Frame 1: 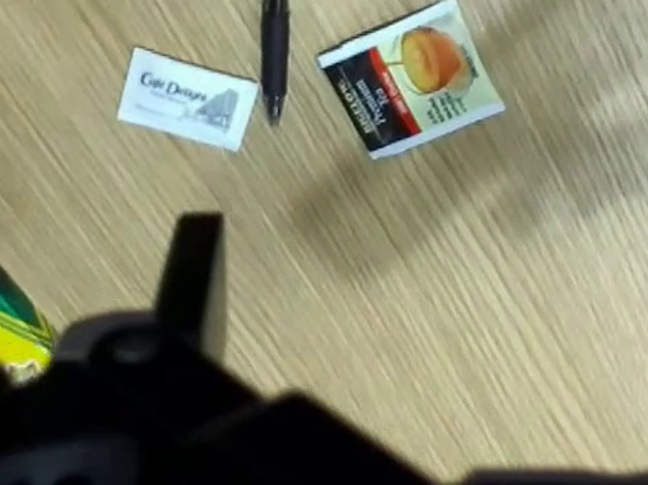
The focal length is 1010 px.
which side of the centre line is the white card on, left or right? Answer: left
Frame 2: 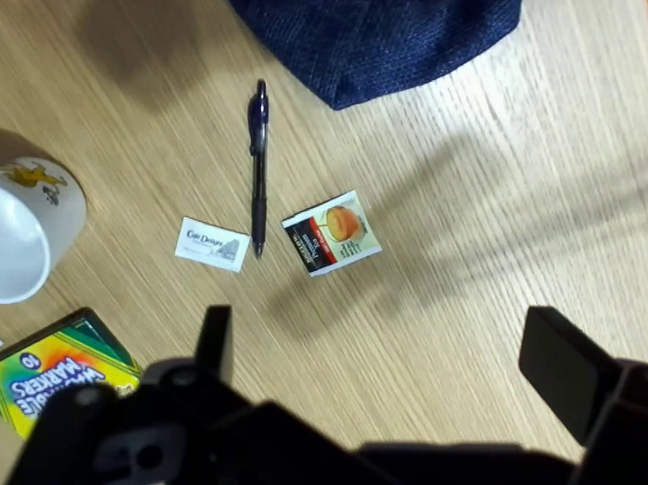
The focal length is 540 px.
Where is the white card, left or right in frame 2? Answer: left
